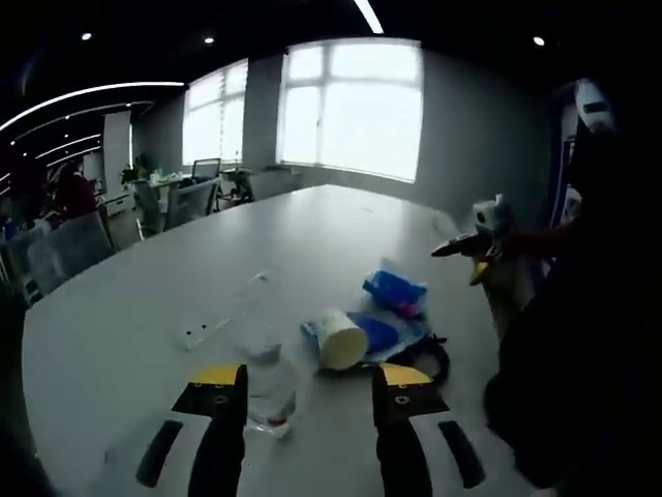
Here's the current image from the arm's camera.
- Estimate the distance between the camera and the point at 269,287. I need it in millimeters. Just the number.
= 489
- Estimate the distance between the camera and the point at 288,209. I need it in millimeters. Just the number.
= 1003
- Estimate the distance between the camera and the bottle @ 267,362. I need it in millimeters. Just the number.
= 315
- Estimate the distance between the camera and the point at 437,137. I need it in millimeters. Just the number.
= 1566
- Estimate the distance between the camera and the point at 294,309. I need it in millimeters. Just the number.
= 431
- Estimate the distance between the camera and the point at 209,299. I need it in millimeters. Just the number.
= 433
